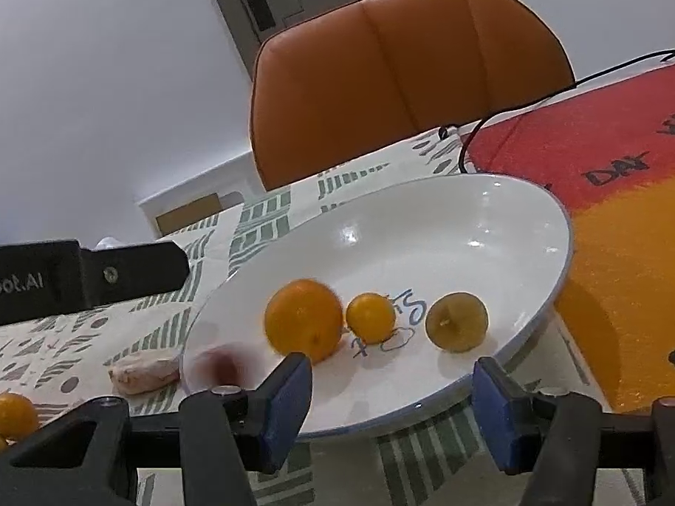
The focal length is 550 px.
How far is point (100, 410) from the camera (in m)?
0.083
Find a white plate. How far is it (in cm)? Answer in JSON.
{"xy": [493, 238], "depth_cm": 30.1}
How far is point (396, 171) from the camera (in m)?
0.494
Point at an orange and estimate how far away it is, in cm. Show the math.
Pixel: (371, 315)
Endpoints: (353, 299), (391, 336)
Apparent size = √((391 − 353)² + (336 − 299)²) = 53 px
True size ≈ 2.6 cm
Distance from the camera = focal length × true size ÷ apparent size = 550 × 2.6 ÷ 53 = 27.0 cm
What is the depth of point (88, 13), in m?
1.531
